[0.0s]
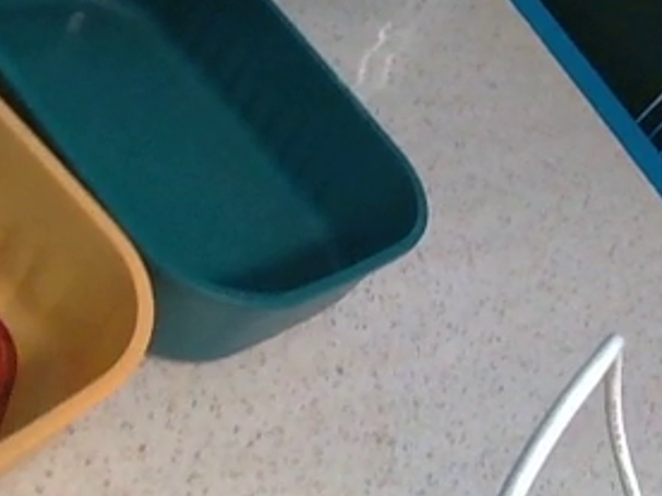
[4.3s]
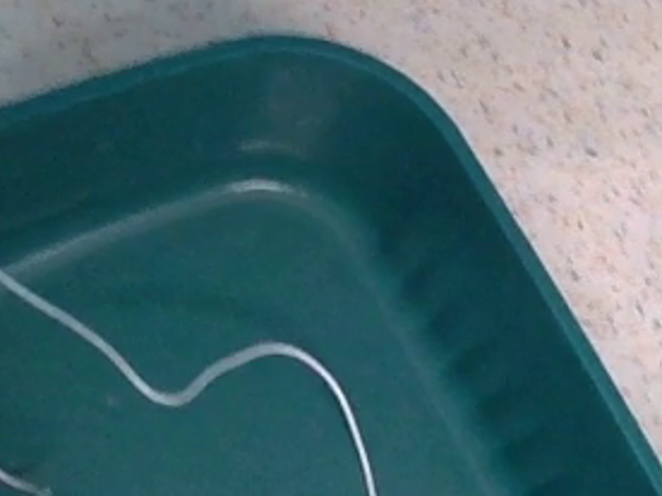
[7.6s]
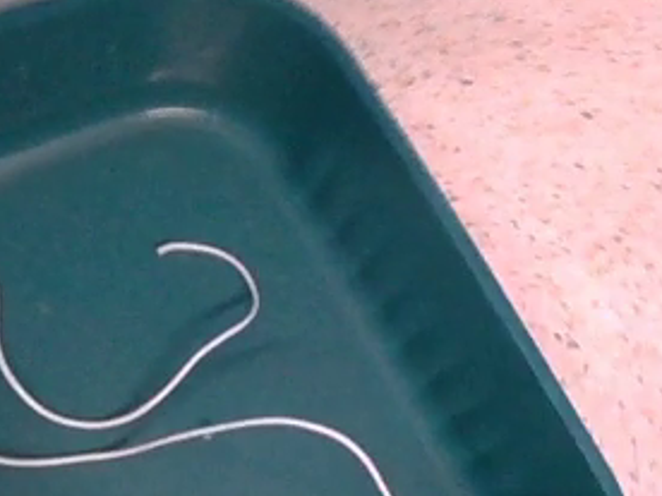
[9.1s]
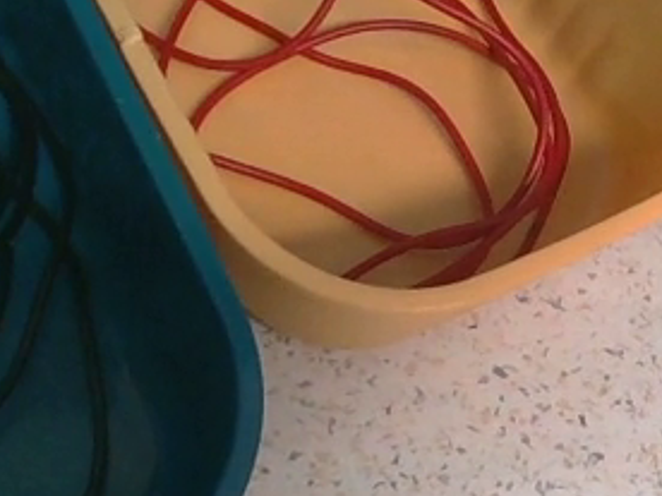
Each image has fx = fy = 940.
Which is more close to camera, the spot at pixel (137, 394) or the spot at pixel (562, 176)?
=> spot at pixel (137, 394)
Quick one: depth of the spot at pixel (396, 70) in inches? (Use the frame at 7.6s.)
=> 15.0
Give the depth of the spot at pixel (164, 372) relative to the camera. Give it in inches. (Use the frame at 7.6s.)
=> 12.1
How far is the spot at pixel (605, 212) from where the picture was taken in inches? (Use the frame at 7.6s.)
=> 15.2
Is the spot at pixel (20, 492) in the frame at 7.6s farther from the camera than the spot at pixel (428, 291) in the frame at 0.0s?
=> no
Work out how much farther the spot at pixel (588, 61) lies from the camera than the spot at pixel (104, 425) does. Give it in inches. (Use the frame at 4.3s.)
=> 4.1
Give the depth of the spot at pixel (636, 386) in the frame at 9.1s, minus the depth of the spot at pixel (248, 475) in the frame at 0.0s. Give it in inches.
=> -3.8
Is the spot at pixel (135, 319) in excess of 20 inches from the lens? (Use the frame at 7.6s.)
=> no
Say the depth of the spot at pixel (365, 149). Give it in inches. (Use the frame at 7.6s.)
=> 11.8
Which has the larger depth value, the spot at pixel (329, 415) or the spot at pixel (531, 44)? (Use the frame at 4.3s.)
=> spot at pixel (531, 44)
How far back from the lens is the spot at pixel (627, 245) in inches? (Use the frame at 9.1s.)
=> 12.0
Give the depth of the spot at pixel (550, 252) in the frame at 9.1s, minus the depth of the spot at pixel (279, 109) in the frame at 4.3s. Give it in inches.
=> -2.1
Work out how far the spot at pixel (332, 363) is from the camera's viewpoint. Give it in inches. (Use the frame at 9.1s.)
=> 10.6
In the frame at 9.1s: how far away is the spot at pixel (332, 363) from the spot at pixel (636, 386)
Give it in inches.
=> 3.8
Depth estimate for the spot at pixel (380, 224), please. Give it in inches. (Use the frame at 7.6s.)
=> 12.2
